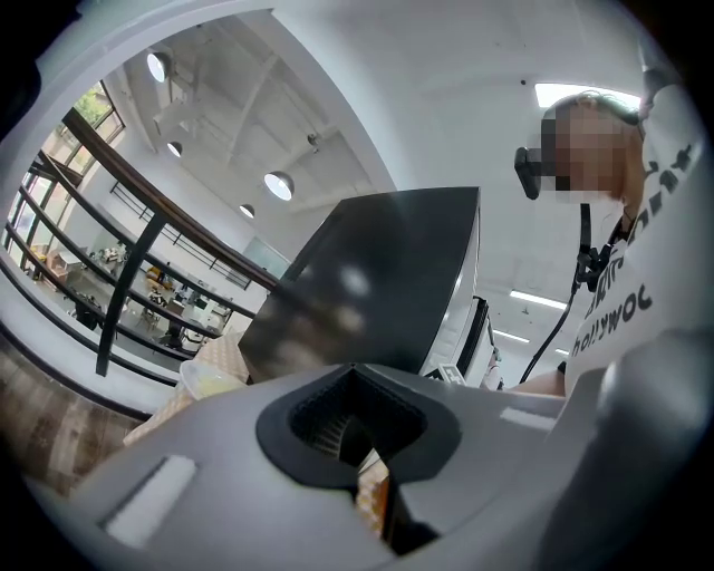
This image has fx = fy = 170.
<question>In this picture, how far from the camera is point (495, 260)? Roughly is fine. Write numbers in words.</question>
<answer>three hundred twenty-five centimetres</answer>
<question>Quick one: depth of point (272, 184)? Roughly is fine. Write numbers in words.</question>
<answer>two hundred twenty-eight centimetres</answer>
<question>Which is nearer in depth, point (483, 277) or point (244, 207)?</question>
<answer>point (483, 277)</answer>
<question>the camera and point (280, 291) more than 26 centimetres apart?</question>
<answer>yes</answer>
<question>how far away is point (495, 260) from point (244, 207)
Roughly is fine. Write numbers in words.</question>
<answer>seven hundred sixty-eight centimetres</answer>
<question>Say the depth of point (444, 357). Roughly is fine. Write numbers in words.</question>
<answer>forty-seven centimetres</answer>
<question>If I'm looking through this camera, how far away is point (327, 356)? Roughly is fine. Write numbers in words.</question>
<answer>twenty-one centimetres</answer>
